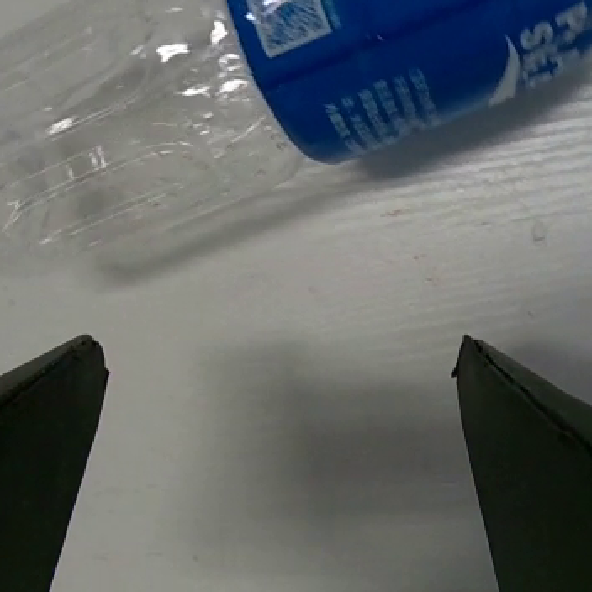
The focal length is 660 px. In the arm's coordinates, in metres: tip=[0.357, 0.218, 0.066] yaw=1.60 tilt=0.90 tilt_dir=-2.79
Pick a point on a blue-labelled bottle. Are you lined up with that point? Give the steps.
Blue-labelled bottle: at (359, 7)
Going straight down, the gripper lands at: (346, 331)
Gap right in the image ~ 0.022 m
Gap up in the image ~ 0.069 m
Image right, in the arm's axes = (cos(yaw), sin(yaw)) = (cos(1.60), sin(1.60)) = (-0.029, 1.000)
Image up, in the arm's axes = (-sin(yaw), cos(yaw)) = (-1.000, -0.029)
Move = gap right * image right + gap up * image up = 0.022 * (-0.029, 1.000) + 0.069 * (-1.000, -0.029) = (-0.070, 0.020) m
New position = tip + move = (0.357, 0.218) + (-0.070, 0.020) = (0.287, 0.238) m
Distance to move = sqrt((-0.070)**2 + 0.020**2) = 0.073 m
Lined up (within 0.02 m)? 0.073 >= 0.02, so no
